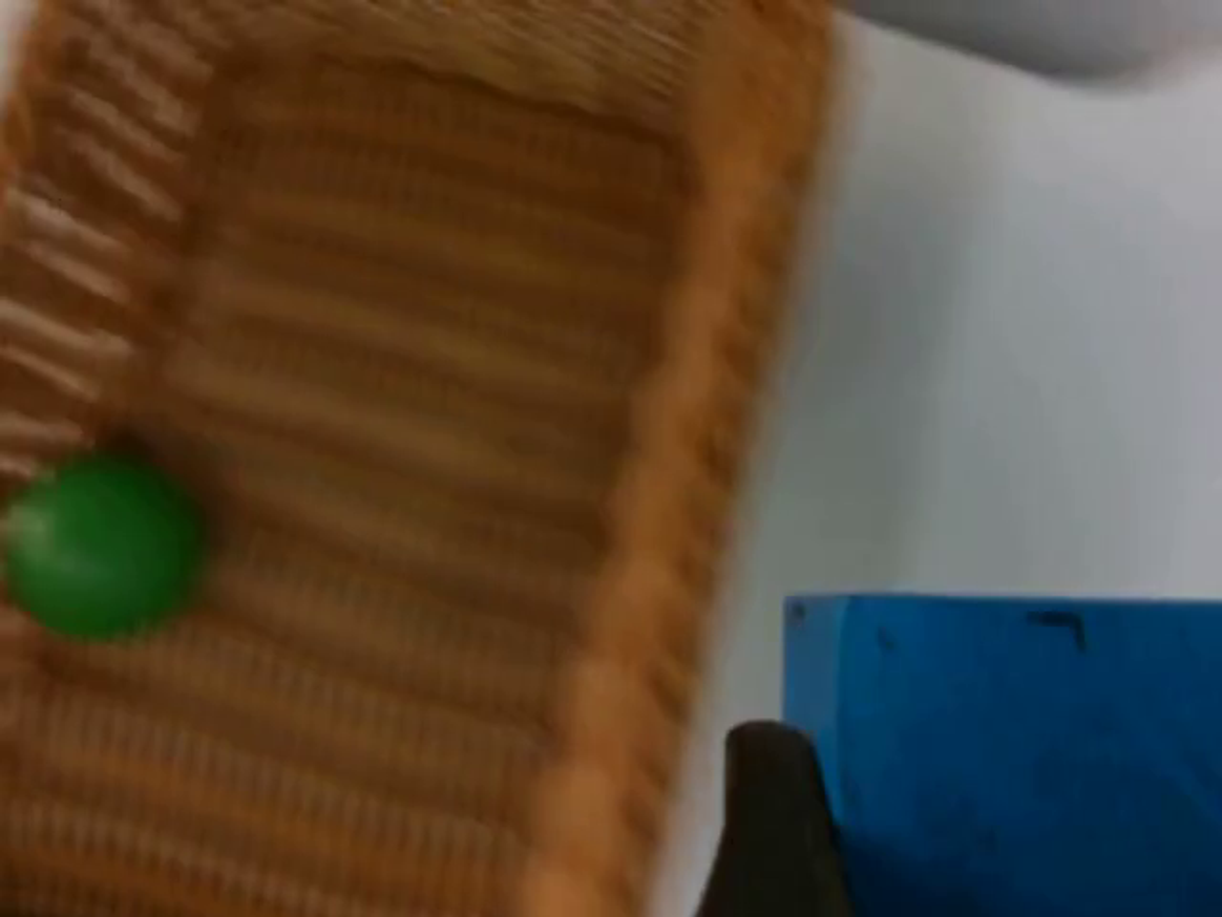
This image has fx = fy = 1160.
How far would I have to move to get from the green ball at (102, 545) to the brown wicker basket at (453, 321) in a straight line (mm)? approx. 103 millimetres
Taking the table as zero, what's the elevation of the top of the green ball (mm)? approx. 43 millimetres
